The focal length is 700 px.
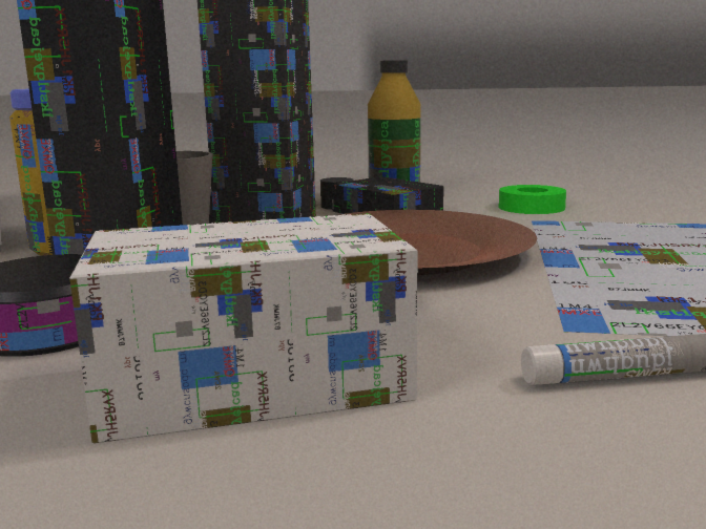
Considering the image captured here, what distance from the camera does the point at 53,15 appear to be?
45.7 centimetres

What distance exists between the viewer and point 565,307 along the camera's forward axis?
16.79 inches

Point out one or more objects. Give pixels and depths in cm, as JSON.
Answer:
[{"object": "box", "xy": [386, 195], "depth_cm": 66.3}, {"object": "marker", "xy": [657, 356], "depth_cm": 32.0}, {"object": "can", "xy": [19, 307], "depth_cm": 36.2}]

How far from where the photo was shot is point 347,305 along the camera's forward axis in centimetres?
29.2

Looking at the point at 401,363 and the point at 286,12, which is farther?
the point at 286,12

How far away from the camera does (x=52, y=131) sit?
47.9 cm

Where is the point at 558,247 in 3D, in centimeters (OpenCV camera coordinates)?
(16.7, -1.4, 56.8)

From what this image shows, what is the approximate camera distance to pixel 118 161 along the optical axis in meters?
0.475

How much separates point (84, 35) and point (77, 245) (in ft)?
0.464

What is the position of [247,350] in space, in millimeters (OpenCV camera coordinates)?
(-43, 35, 287)

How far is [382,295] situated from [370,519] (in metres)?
0.095

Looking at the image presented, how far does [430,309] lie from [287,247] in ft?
0.505

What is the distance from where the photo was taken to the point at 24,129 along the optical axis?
53.8cm

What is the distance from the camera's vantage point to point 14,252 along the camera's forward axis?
23.24 inches

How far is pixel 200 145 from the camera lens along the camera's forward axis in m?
1.411

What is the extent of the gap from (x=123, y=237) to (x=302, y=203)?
31.6 cm

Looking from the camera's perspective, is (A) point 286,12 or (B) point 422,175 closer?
(A) point 286,12

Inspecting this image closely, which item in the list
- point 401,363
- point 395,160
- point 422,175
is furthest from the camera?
point 422,175
